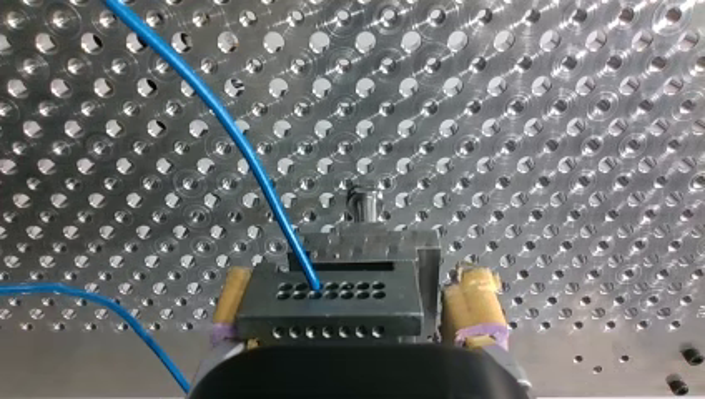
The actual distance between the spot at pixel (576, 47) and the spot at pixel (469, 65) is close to 4.6 cm.
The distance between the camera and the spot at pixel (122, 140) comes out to 24.4 cm.
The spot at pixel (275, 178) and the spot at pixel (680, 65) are 19.4 cm apart.
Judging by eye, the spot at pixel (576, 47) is 21.9 cm from the camera.
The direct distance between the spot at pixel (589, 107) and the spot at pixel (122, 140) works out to 22.2 cm.
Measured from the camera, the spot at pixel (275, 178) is 25.4 cm away.
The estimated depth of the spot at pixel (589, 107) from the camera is 23.3 cm.
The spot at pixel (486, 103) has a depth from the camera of 23.3 cm.
